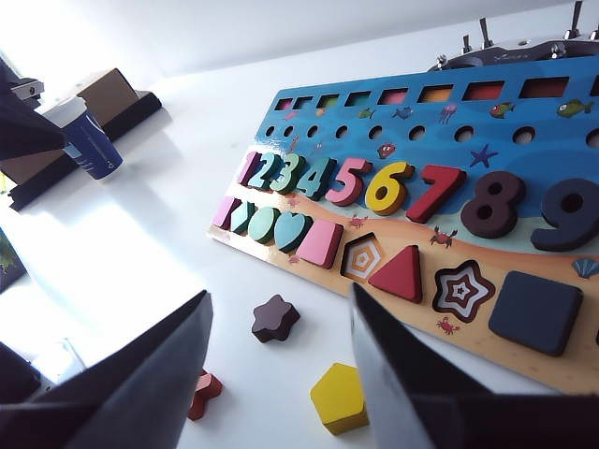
[INFO] the cube at (535, 311) camera distance: 21.9 cm
[INFO] estimated depth of the brown box at (108, 94): 98.2 cm
[INFO] the cube at (535, 311) ↔ the brown box at (108, 94) distance: 101.2 cm
[INFO] distance from camera to the blue cup at (90, 142): 74.6 cm
